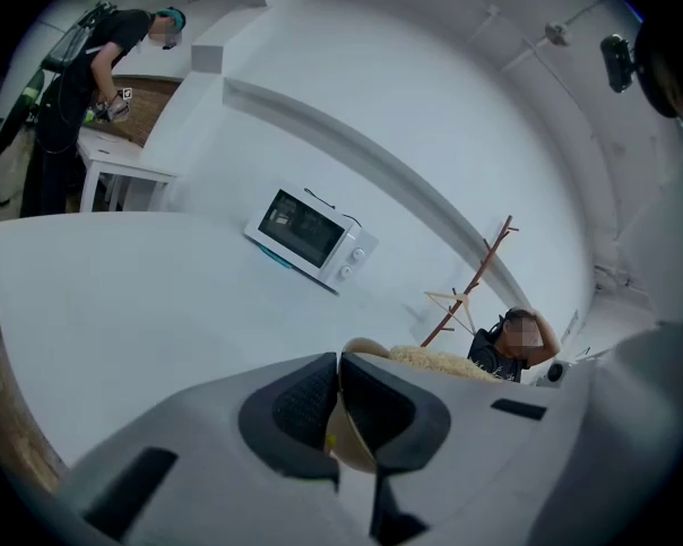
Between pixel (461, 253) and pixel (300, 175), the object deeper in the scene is pixel (461, 253).
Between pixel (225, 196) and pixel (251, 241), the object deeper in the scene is pixel (225, 196).
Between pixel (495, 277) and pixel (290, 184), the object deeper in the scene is pixel (495, 277).
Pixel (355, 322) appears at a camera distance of 51.5 cm.
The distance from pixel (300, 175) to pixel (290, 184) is 53.3 cm.
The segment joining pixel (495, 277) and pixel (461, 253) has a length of 47.9 cm.
